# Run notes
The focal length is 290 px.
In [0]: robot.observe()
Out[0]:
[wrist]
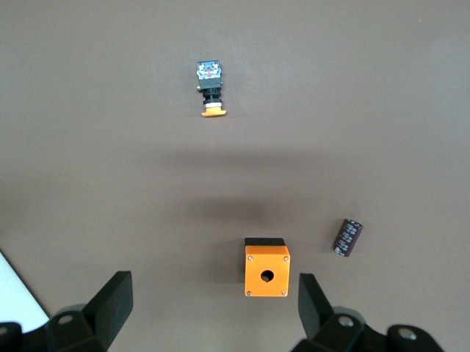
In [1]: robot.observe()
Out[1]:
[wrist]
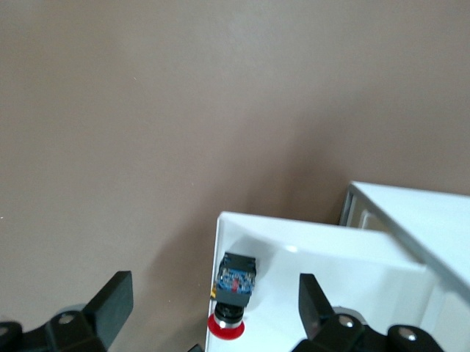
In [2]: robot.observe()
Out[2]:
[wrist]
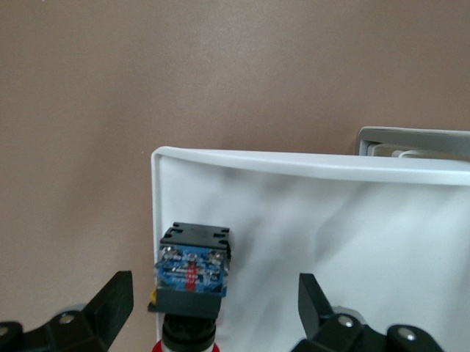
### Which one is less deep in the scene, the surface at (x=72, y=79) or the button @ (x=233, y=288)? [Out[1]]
The button @ (x=233, y=288) is closer to the camera.

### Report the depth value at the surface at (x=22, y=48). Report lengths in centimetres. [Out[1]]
It's 38.4 cm away.

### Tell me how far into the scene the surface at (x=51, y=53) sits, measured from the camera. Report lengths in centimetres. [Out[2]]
It's roughly 27.8 cm from the lens.

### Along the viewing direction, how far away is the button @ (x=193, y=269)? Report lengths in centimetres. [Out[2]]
Its depth is about 14.1 cm.

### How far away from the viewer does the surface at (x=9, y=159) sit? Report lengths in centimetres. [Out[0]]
Somewhere near 47.7 cm.

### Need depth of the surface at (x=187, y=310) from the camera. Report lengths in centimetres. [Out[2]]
Roughly 14.5 cm.

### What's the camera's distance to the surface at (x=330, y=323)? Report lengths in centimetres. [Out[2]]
The depth is 10.4 cm.

